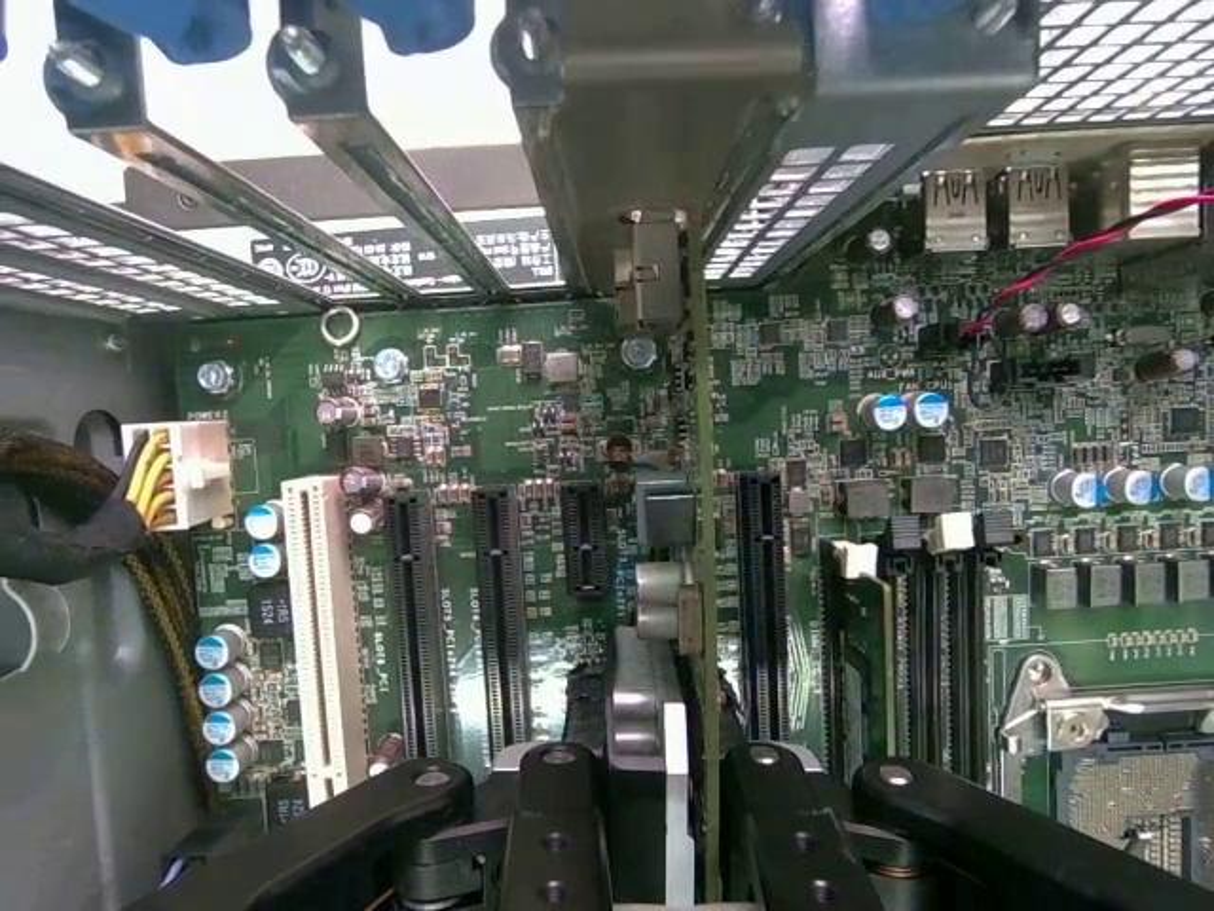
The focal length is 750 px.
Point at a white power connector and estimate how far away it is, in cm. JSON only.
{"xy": [200, 460], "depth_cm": 16.3}
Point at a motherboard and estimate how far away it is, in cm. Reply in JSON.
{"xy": [968, 522], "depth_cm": 16.1}
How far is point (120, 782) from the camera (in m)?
0.160
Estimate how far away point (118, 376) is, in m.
0.167
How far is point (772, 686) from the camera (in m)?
0.175
